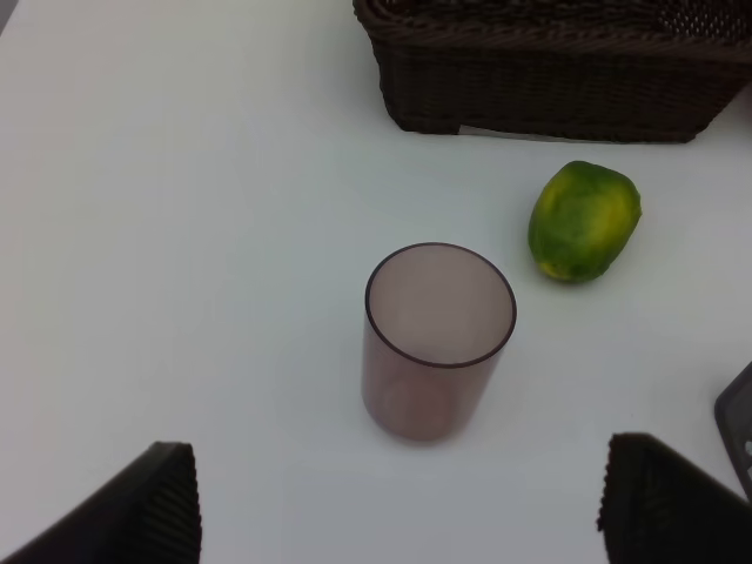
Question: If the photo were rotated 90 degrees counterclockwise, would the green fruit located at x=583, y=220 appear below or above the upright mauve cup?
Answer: Above

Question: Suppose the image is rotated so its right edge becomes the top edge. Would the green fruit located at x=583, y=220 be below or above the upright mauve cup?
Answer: Above

